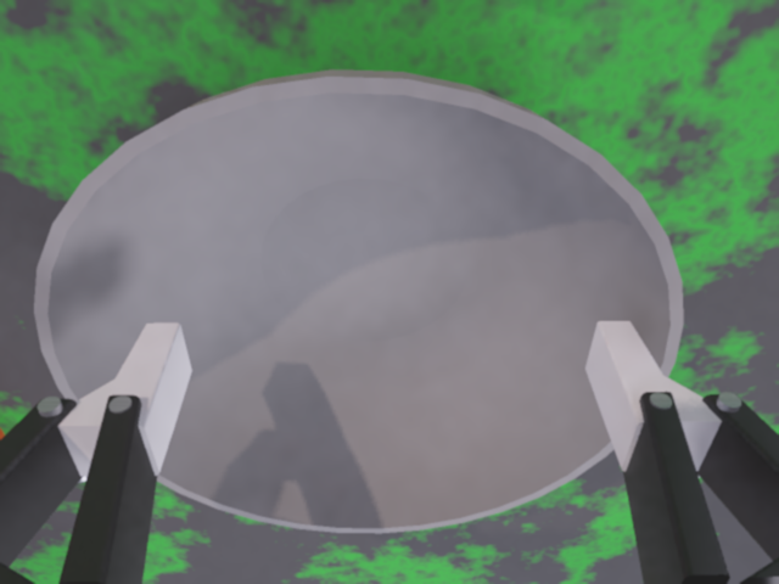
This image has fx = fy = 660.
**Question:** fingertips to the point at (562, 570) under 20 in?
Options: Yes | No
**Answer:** Yes

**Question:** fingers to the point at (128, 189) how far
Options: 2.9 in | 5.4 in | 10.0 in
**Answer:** 2.9 in

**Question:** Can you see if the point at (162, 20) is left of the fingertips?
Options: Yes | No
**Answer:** Yes

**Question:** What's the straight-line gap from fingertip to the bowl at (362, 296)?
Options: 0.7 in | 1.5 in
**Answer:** 1.5 in

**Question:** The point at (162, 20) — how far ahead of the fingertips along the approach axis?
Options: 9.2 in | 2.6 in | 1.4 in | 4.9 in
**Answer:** 1.4 in

